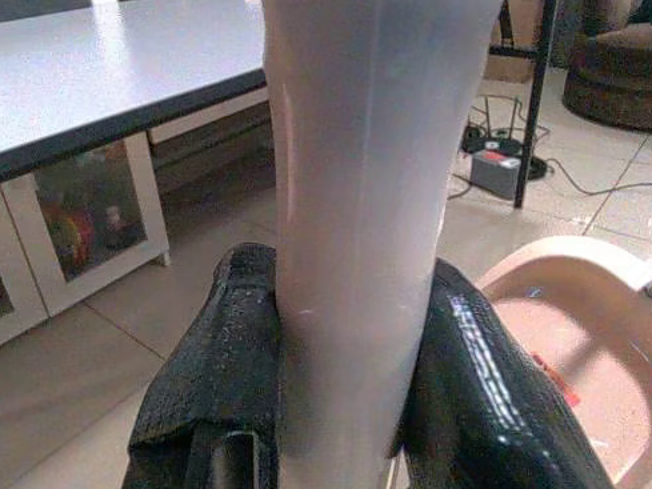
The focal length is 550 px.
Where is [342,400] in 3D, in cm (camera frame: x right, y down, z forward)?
(0.2, 2.1, 7.4)

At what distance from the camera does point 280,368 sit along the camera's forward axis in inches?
2.74

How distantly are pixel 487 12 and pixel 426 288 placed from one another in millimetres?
34

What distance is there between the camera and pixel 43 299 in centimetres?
116.6

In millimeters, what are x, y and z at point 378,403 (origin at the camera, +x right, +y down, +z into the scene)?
(7, 21, 74)

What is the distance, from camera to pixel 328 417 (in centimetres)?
7.6

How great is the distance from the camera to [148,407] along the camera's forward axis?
63 millimetres

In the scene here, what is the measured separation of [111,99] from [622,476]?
2.116 ft

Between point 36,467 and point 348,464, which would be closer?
point 348,464

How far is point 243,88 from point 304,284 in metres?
0.502

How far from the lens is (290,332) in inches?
2.85

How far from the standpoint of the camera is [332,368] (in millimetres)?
71

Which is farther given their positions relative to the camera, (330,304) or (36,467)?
(36,467)

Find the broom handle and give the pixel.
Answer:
[375,169]

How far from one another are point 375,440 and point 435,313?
21 millimetres

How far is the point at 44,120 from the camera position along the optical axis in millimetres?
438

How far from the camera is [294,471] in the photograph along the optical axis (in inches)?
3.32

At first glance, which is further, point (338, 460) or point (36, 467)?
point (36, 467)
